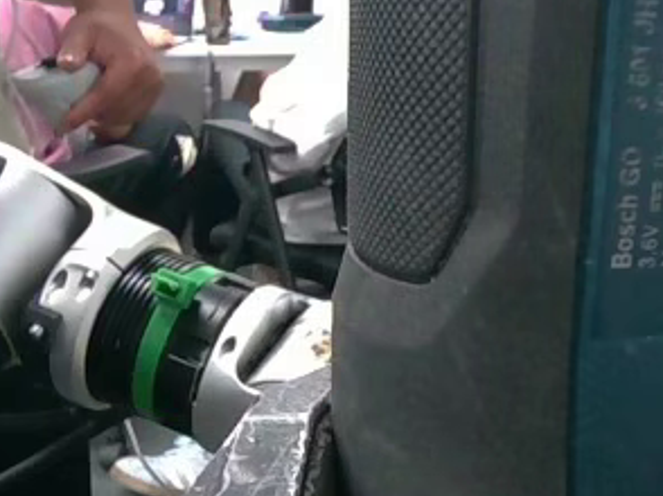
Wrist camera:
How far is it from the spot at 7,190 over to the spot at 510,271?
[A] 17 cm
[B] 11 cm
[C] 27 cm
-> C
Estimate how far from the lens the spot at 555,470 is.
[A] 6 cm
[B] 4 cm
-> A
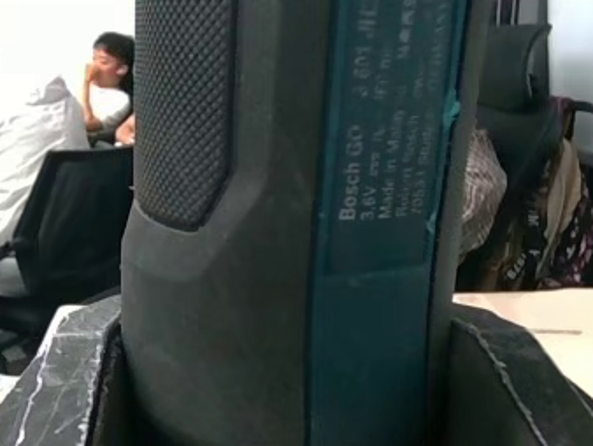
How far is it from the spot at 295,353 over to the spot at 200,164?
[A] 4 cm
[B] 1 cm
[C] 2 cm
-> C
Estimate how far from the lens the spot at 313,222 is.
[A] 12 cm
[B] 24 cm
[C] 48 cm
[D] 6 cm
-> D
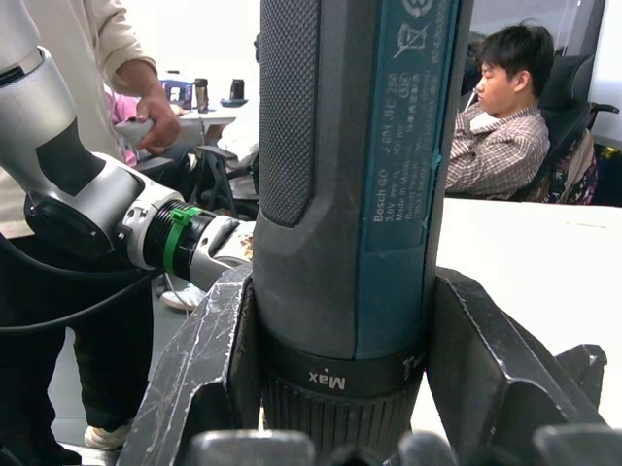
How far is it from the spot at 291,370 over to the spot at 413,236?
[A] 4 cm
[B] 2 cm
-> A
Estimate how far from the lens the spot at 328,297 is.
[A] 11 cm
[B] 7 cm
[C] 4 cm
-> B
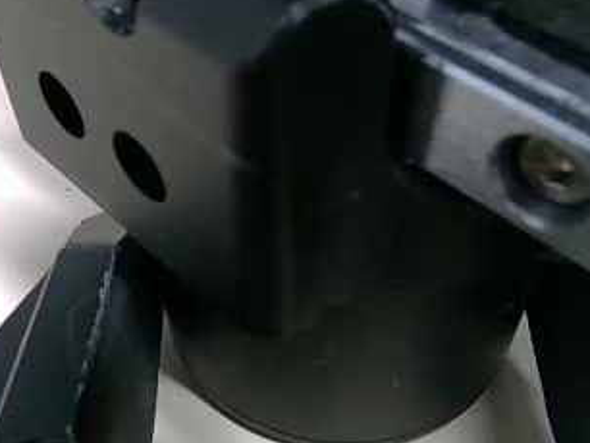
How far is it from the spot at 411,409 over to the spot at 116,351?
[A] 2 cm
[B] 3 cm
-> B
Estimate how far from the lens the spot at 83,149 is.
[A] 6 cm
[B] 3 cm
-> A
